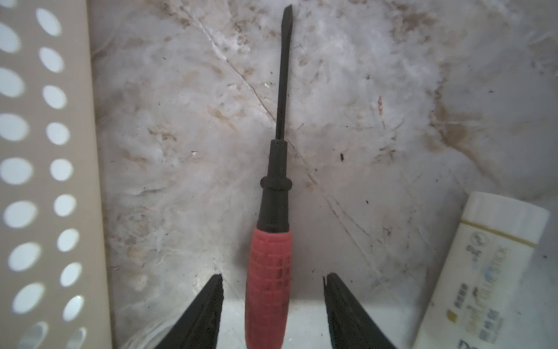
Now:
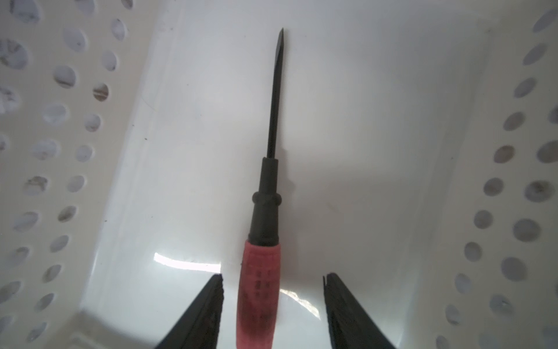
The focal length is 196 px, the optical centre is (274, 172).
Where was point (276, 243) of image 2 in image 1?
moved
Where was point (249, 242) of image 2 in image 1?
moved
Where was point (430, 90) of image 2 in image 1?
out of view
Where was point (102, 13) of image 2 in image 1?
out of view
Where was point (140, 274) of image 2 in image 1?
out of view
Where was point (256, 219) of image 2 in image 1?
moved
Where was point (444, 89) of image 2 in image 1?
out of view
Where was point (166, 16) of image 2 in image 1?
out of view
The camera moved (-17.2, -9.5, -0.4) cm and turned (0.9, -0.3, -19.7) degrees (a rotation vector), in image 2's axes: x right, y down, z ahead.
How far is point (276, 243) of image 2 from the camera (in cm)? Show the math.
Match in image 1: it moved, so can't triangulate
Depth ≈ 10.1 cm
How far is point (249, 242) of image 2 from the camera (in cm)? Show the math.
Match in image 1: it moved, so can't triangulate
Depth ≈ 10.0 cm
